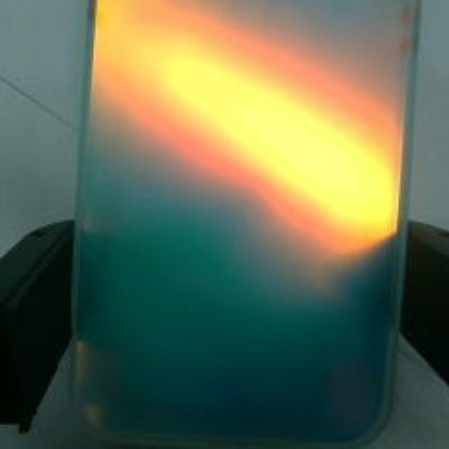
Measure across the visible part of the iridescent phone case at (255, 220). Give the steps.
Real size ≈ 6.8 cm
Opposite edges: (77, 211), (403, 229)
Size in pixels = √((403 − 77)² + (229 − 211)²) = 326 px
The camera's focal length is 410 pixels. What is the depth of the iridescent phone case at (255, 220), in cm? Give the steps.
Distance from the camera = focal length × real size / size in pixels = 410 × 6.8 / 326 = 8.6 cm
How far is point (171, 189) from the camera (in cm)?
8.4
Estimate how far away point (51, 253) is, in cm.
7.7
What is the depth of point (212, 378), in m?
0.082
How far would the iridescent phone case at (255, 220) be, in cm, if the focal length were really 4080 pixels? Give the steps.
Distance from the camera = focal length × real size / size in pixels = 4080 × 6.8 / 326 = 85.1 cm
